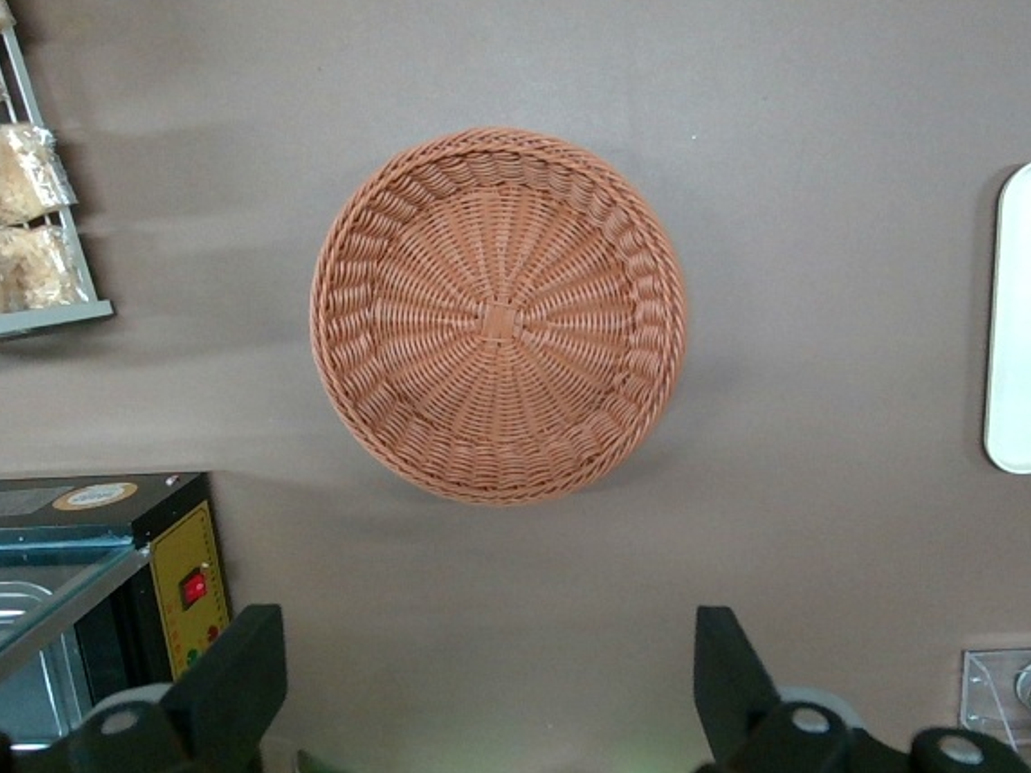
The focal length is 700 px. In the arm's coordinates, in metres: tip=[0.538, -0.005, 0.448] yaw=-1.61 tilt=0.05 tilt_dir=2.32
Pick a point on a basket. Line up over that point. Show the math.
Basket: pixel (500, 310)
Spot straight below the gripper: (546, 353)
Error right in the picture ≈ -0.037 m
Error up in the picture ≈ 0.037 m
Picture right, in the arm's axes = (cos(yaw), sin(yaw)) = (cos(-1.61), sin(-1.61)) = (-0.039, -0.999)
Picture up, in the arm's axes = (-sin(yaw), cos(yaw)) = (0.999, -0.039)
Move = error right * picture right + error up * picture up = -0.037 * (-0.039, -0.999) + 0.037 * (0.999, -0.039) = (0.038, 0.036) m
Goal = tip + move = (0.538, -0.005) + (0.038, 0.036) = (0.576, 0.031) m
Distance to move = sqrt(0.038^2 + 0.036^2) = 0.052 m
Lined up before moving (within 0.02 m)? 0.052 >= 0.02, so no
